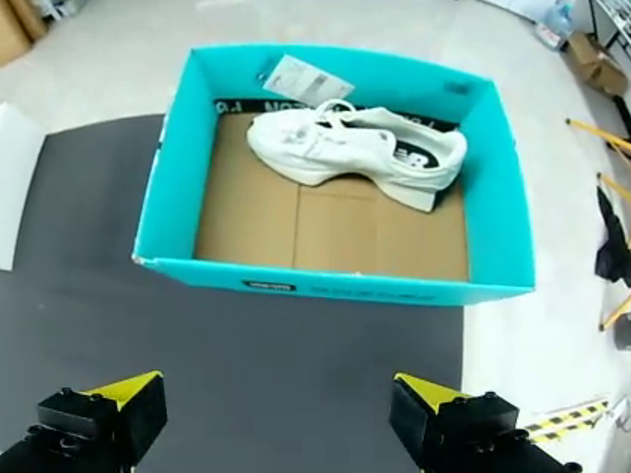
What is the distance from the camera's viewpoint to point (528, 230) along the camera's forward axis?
0.29 metres

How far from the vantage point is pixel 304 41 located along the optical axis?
0.56 meters

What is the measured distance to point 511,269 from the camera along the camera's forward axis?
31.8cm

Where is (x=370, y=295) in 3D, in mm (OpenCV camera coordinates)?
(62, 64, 348)

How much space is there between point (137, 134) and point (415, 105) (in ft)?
1.51

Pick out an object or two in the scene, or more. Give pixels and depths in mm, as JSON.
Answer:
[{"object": "paper tag", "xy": [308, 77], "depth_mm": 395}]

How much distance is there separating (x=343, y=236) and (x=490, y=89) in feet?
0.98

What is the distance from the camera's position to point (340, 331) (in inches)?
15.83

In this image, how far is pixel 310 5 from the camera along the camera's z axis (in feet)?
1.99

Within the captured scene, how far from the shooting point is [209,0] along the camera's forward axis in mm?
619

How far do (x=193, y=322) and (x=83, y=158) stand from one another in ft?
1.25

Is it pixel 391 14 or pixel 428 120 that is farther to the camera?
pixel 391 14

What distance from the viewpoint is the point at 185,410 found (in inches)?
14.13

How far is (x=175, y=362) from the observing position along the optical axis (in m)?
0.38

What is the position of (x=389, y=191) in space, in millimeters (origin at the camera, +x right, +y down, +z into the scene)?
(104, -64, 434)

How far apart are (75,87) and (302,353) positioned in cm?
76.0

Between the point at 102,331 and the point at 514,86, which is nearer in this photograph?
the point at 102,331

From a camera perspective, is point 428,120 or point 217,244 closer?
point 217,244
